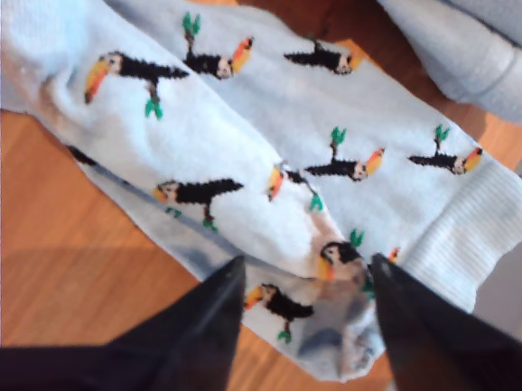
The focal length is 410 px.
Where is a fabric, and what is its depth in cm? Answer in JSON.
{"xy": [191, 134], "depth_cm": 12.1}
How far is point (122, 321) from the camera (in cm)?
14.8
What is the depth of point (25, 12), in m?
0.098
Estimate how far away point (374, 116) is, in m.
0.156
